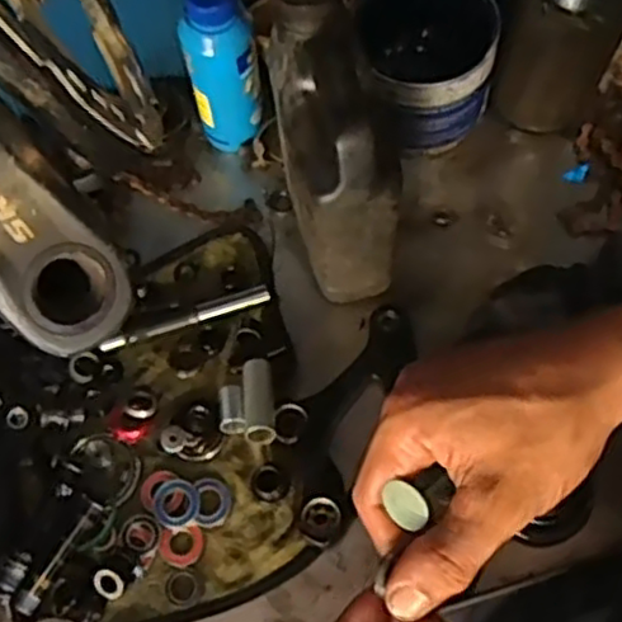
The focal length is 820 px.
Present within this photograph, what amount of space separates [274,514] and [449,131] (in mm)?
298

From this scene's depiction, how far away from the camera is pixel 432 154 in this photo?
2.029 ft

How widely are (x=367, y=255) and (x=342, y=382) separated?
94 millimetres

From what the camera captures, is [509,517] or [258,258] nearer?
[509,517]

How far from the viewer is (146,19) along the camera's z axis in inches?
23.36

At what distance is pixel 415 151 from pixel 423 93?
0.233 ft

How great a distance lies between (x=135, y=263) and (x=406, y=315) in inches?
7.88

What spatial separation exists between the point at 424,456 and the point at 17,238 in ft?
0.596

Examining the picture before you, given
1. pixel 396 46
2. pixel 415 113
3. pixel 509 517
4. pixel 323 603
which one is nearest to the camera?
pixel 509 517

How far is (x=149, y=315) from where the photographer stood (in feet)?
1.880

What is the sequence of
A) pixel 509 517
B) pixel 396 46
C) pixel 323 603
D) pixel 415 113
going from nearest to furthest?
1. pixel 509 517
2. pixel 323 603
3. pixel 415 113
4. pixel 396 46

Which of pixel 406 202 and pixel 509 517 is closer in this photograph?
pixel 509 517

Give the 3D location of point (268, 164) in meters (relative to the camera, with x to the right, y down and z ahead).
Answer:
(-0.032, -0.112, 0.619)

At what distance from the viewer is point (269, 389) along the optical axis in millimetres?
537

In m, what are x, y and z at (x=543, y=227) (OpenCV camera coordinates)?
(0.169, -0.061, 0.596)

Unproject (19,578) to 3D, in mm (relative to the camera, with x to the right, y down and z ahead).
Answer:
(-173, 158, 485)

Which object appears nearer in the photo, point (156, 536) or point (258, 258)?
point (156, 536)

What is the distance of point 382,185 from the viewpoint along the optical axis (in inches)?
17.45

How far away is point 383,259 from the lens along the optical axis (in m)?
0.521

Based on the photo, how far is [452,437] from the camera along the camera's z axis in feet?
1.082

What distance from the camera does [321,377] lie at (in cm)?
55.5

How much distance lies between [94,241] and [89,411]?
28.4 cm

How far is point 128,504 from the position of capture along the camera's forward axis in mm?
523
